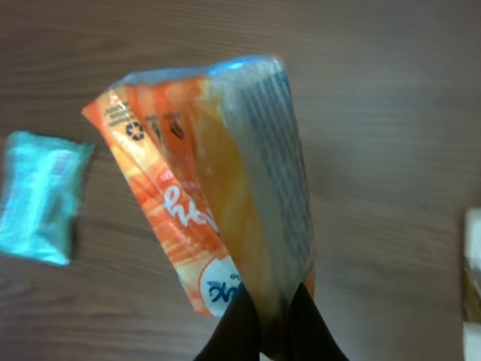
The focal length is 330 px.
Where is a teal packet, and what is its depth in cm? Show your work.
Pixel: (45, 159)
Edge pixels: (27, 257), (51, 137)
Span in pixels = √((51 - 27)² + (257 - 137)²) = 122 px
Physical span ≈ 12.5 cm
Distance from the camera = focal length · physical span / span in pixels = 330 · 12.5 / 122 = 33.8 cm
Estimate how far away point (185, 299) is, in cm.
34.3
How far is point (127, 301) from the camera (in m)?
0.352
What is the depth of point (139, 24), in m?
0.333
